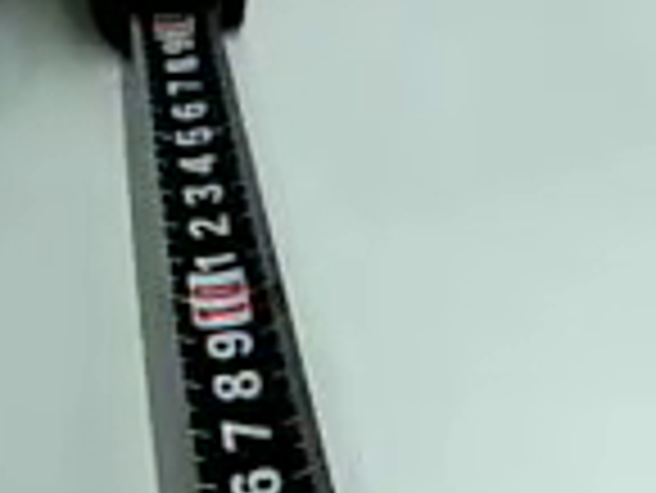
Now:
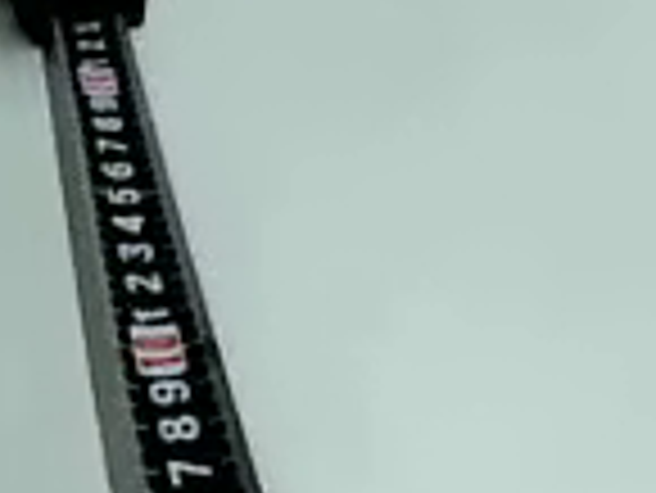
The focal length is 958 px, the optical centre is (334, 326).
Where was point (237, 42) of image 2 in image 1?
[345, 52]
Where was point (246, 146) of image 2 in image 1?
[352, 173]
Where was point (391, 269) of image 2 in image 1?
[518, 324]
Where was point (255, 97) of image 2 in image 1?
[364, 114]
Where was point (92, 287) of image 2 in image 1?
[162, 339]
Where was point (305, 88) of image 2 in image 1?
[421, 104]
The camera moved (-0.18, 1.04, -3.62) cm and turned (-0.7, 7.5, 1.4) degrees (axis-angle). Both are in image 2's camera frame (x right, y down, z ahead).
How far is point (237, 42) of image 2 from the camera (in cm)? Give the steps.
Same point in image 1: (345, 52)
Lens distortion: too large to triangulate
Depth ≈ 28.2 cm
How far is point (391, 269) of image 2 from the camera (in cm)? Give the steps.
Same point in image 1: (518, 324)
Lens distortion: small
Corrected for the turn = (518, 324) rotated by (0.7, -7.5, -1.4) degrees = (390, 310)
Shift in y = 310 − 269 = 41 px
Pixels from centre = 310 − 326 = -16 px
Depth = (focal length × move down − pixels from centre × move ahead) ÷ shift = (958 × 1.04 − (-16) × (-3.62)) ÷ 41 = (996.32 − 57.92) ÷ 41 = 938.4 ÷ 41 = 22.9 cm
